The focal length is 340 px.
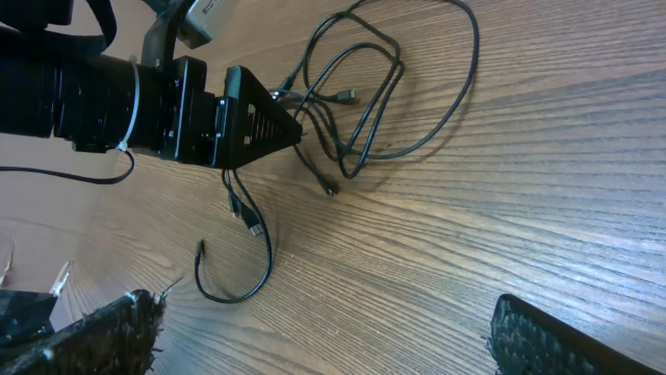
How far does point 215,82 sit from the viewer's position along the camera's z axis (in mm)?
638

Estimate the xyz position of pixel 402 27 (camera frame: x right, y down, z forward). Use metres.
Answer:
(0.082, -0.180, 0.382)

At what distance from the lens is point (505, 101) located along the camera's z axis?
0.280 metres

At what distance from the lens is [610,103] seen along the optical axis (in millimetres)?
233

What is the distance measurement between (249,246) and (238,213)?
0.052m

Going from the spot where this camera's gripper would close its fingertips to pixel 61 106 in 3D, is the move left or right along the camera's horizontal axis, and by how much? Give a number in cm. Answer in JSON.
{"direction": "left", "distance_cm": 14.9}

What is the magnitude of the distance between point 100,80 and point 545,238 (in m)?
0.301

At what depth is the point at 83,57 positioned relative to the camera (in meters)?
0.193

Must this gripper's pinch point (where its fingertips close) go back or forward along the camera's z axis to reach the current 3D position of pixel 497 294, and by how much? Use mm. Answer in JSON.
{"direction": "forward", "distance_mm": 144}

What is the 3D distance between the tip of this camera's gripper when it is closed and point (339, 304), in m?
0.234

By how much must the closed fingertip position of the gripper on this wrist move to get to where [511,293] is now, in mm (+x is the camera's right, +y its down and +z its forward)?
(126, 40, 139)

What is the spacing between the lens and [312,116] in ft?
1.393

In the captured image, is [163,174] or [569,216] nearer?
[569,216]

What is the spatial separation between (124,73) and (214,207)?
313 millimetres

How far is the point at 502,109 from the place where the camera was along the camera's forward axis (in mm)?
280

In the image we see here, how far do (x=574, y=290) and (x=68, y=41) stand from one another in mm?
338

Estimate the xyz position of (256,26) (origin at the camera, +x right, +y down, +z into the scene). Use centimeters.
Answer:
(-13.4, -28.9, 61.0)

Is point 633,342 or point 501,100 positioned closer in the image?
point 633,342

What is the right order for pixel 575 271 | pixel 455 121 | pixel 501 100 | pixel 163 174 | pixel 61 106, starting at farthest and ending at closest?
pixel 163 174
pixel 455 121
pixel 501 100
pixel 575 271
pixel 61 106

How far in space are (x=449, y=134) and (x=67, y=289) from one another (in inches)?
35.79

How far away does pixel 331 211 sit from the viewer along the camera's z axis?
35.9 centimetres

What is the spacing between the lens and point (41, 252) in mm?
762

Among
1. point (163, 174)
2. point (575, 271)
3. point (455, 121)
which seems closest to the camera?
point (575, 271)

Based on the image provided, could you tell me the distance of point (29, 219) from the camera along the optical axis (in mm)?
741

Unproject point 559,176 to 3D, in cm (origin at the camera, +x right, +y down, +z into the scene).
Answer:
(16.3, -0.7, 23.8)

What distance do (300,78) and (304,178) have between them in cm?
15.8

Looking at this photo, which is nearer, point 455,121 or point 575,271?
point 575,271
